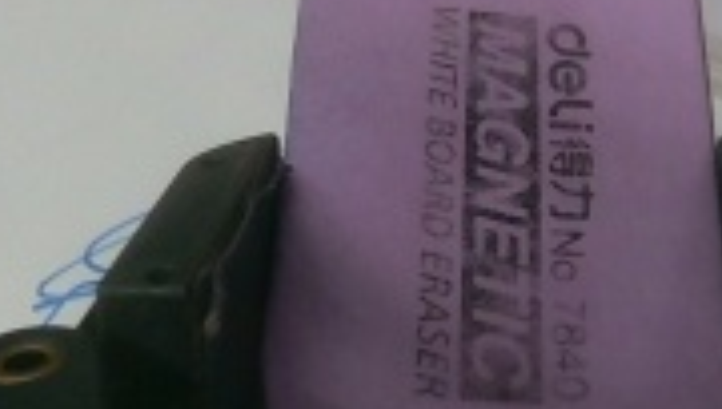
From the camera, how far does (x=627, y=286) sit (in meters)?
0.089

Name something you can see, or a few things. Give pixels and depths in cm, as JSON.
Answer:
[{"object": "flat purple magnetic whiteboard eraser", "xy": [503, 262], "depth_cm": 9.0}]

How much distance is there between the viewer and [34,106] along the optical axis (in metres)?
0.265

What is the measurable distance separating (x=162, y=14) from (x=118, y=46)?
0.056ft

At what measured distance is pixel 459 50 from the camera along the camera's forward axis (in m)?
0.098

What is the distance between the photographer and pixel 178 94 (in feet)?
0.838

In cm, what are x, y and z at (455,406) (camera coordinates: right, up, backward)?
(0.9, -2.0, -8.6)

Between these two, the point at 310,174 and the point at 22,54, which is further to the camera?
the point at 22,54

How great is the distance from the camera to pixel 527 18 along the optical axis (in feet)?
0.329

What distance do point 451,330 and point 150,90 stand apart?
19.0 centimetres

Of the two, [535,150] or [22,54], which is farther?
[22,54]

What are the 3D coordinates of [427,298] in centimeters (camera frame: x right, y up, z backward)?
(0.7, -1.0, -8.9)

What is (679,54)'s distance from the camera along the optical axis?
9.8 centimetres

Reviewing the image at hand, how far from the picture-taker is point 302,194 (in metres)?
0.094

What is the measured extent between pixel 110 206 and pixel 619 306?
0.581 feet

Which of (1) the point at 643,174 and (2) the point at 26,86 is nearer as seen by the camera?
(1) the point at 643,174

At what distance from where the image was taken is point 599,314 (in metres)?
0.088
